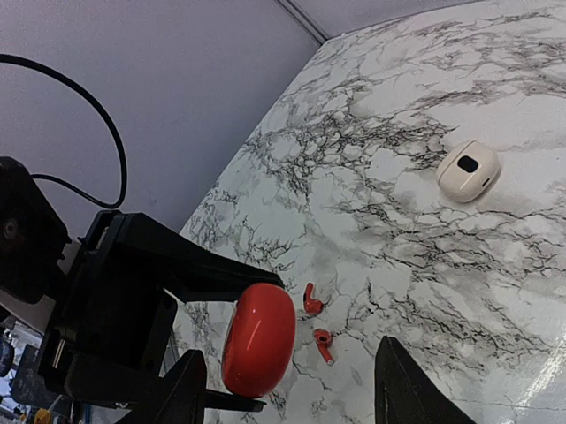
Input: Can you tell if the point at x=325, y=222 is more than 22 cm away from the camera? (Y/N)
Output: Y
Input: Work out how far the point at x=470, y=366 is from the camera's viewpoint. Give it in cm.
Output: 14.6 cm from the camera.
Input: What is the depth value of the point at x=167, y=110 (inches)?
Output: About 26.5 in from the camera.
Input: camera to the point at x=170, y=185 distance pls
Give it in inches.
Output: The depth is 28.4 in.
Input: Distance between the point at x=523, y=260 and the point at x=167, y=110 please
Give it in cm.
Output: 72.2 cm or so.
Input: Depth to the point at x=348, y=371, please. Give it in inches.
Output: About 8.2 in.
